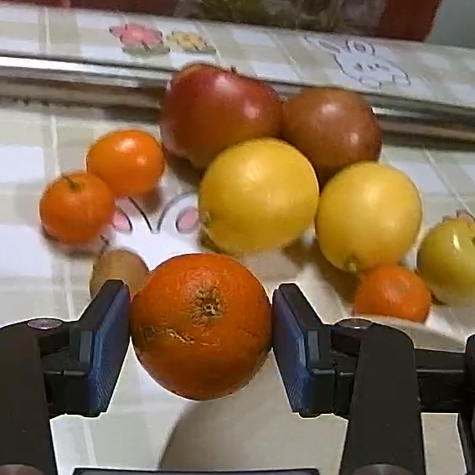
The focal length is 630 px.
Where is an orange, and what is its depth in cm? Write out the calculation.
Pixel: (201, 321)
Opposite edges: (200, 253), (200, 399)
Span in the image = 399 - 253 = 146 px
Physical span ≈ 3.5 cm
Distance = focal length · physical span / span in the image = 630 · 3.5 / 146 = 15.1 cm
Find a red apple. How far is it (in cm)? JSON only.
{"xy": [215, 109], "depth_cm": 32.6}
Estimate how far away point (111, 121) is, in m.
0.376
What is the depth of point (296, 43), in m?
0.543
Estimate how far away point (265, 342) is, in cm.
14.1
